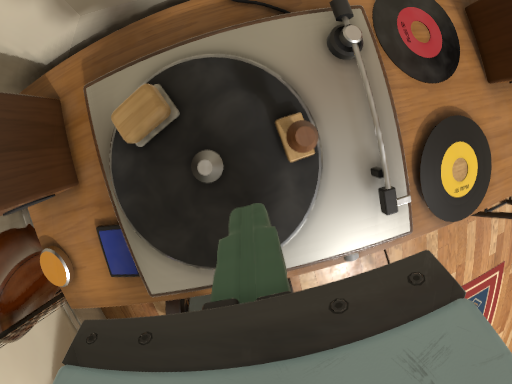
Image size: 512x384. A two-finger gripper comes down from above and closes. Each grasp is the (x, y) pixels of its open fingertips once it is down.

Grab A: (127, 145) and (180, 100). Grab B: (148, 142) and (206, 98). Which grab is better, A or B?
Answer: A

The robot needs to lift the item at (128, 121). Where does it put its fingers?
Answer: [[133, 84], [164, 148]]

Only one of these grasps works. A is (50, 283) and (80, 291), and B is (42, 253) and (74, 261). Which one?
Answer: B

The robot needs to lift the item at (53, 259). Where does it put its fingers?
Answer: [[46, 244], [72, 284]]

